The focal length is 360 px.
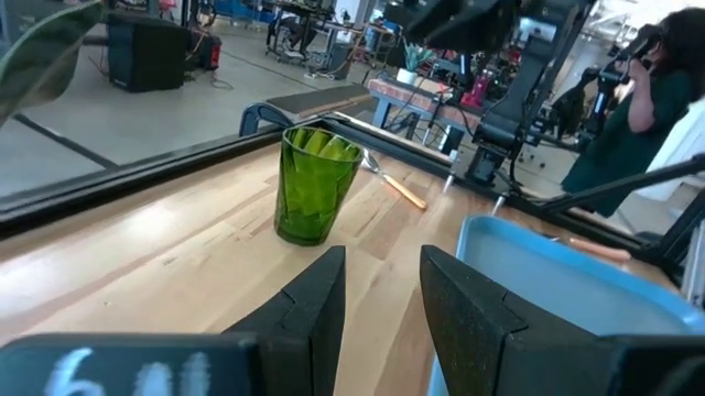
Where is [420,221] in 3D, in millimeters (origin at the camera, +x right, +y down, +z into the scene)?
(100, 31, 547)

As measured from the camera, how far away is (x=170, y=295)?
0.292 meters

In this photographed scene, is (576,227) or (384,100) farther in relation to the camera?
(384,100)

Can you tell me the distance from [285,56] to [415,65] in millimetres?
4777

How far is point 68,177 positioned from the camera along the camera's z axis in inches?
70.49

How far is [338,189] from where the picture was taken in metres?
0.383

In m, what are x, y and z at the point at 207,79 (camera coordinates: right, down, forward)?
(-1.673, -1.383, 4.034)

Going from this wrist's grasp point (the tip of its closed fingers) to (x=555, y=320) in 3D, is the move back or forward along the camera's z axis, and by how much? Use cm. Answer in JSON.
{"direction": "back", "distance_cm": 4.6}

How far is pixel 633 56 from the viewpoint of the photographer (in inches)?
58.23

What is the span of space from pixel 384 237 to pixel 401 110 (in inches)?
63.69

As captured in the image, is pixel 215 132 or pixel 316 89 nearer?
pixel 215 132

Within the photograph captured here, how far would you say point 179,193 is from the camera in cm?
42.4

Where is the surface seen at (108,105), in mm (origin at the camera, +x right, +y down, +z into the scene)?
(-1883, -737, 2700)

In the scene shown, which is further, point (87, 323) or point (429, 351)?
point (429, 351)

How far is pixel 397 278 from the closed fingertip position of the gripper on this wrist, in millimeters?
303

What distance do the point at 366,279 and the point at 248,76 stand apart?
4789mm

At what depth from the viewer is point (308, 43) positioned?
6049 mm

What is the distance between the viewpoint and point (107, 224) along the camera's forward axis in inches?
13.44

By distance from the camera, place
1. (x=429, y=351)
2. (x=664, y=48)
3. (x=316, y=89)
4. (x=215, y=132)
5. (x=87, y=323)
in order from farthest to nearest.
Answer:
(x=316, y=89), (x=215, y=132), (x=664, y=48), (x=429, y=351), (x=87, y=323)

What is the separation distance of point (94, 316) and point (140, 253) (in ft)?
0.245

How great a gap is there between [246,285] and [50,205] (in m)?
0.193

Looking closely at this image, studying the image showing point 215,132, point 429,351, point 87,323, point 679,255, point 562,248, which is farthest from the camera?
point 215,132

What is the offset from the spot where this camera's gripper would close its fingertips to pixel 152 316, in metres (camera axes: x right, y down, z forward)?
(-0.165, 0.069, 0.161)

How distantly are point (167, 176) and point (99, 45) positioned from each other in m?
3.808

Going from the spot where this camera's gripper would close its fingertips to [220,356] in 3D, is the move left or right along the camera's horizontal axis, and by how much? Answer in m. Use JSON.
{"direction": "left", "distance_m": 0.024}

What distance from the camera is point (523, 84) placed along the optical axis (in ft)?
2.130

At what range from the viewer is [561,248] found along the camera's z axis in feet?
1.832
